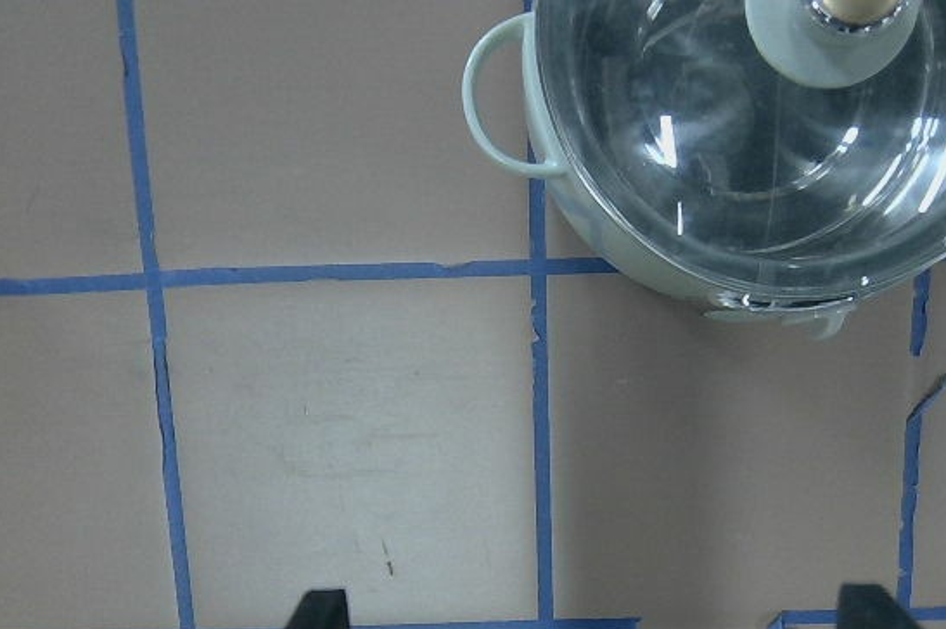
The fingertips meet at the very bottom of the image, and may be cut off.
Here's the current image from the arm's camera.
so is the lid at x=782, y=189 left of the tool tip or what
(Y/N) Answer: N.
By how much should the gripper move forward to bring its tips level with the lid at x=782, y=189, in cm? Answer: 31.3cm.
